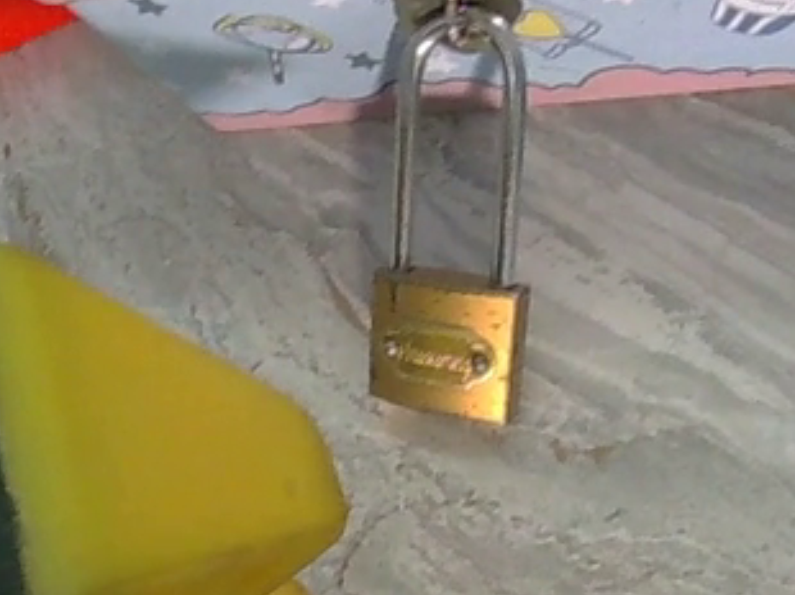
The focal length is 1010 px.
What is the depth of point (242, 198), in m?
0.237
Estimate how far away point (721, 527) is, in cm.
17.7
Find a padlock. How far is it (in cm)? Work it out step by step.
Pixel: (447, 326)
Endpoints: (438, 412), (482, 12)
Size in the image = √((482 − 438)² + (412 − 12)²) = 402 px
True size ≈ 7.2 cm
Depth = focal length × true size / size in the image = 1010 × 7.2 / 402 = 18.1 cm
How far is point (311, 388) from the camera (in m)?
0.219
